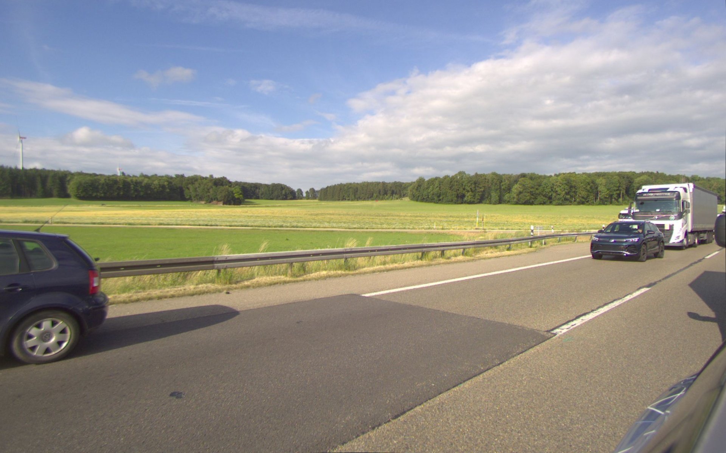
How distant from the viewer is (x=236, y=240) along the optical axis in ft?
150

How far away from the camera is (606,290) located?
8334mm

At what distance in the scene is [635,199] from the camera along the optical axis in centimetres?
2321

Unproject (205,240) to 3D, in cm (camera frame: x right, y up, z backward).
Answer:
(-1832, -213, -4508)

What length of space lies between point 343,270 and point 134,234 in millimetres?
53707

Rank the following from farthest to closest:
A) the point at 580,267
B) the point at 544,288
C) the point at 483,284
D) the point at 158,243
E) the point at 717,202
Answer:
the point at 158,243 → the point at 717,202 → the point at 580,267 → the point at 483,284 → the point at 544,288

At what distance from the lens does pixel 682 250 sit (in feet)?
67.2

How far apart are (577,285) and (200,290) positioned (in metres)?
8.73

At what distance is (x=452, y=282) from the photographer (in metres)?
9.58

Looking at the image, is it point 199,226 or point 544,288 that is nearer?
point 544,288

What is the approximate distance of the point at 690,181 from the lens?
2270 centimetres

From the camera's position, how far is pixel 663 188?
2224 centimetres

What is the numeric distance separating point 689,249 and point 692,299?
729 inches

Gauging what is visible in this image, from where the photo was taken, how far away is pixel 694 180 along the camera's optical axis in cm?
2292

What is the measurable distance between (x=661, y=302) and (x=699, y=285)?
9.89 ft

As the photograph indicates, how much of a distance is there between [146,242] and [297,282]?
128ft

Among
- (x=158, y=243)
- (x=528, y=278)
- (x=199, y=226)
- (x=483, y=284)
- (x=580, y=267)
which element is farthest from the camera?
(x=199, y=226)

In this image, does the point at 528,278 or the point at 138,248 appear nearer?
the point at 528,278

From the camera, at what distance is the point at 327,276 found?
1055 cm

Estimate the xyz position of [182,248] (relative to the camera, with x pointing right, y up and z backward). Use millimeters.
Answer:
(-16596, -2372, -35553)

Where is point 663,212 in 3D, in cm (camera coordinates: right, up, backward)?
(1788, 55, -2198)

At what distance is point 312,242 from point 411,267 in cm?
3030

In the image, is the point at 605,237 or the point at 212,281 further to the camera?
the point at 605,237
